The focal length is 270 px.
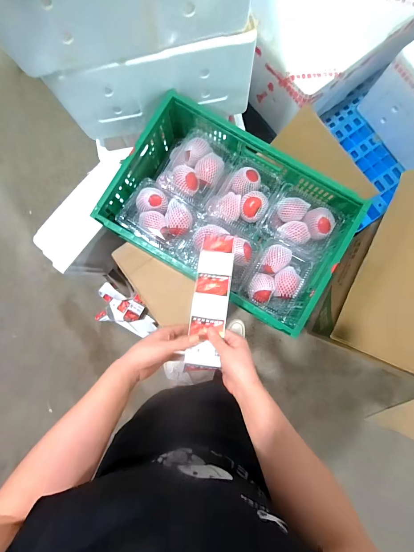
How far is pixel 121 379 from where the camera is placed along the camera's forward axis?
1.261 ft

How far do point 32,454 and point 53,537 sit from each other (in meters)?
0.15

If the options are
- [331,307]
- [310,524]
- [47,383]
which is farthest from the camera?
[47,383]

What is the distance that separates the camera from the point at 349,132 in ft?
3.87

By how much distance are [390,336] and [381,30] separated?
991mm

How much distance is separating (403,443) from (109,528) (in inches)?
61.40

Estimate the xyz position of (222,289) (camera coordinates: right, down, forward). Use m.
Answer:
(0.029, 0.024, 0.491)

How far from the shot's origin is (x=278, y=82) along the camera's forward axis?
930 mm

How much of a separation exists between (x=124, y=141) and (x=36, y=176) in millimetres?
660

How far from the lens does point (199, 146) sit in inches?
29.28

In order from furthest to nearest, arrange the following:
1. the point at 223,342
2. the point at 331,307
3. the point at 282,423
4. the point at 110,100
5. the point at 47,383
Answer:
the point at 47,383 → the point at 331,307 → the point at 110,100 → the point at 223,342 → the point at 282,423

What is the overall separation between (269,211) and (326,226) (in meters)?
0.16

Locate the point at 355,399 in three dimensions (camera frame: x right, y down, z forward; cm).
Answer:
(70.5, 58.7, 126.6)

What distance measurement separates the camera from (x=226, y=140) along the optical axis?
0.76 meters

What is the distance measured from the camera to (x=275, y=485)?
1.105 feet

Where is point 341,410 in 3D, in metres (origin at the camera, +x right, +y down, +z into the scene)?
(0.649, 0.647, 1.281)

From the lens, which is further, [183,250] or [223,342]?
[183,250]

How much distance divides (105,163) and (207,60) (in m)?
0.41

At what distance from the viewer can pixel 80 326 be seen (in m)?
1.28

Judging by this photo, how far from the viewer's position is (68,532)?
0.21 metres

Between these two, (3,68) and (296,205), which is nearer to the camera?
(296,205)

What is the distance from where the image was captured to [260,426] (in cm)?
37.6

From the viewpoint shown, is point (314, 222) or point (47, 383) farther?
point (47, 383)
